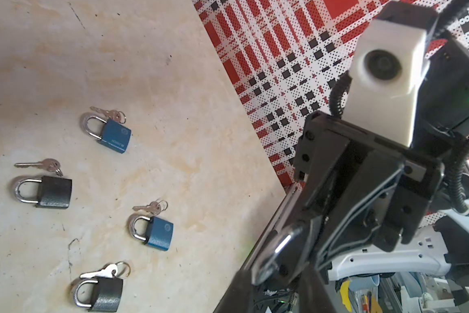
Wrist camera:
Suppose the camera faces due south. Is the small silver key at pixel (49, 163) on the west or east side of the printed blue padlock at pixel (157, 236)? east
In a left-right flipped copy of this picture, which side would the printed blue padlock at pixel (157, 236) be on relative to the small silver key at pixel (49, 163), left or right? left
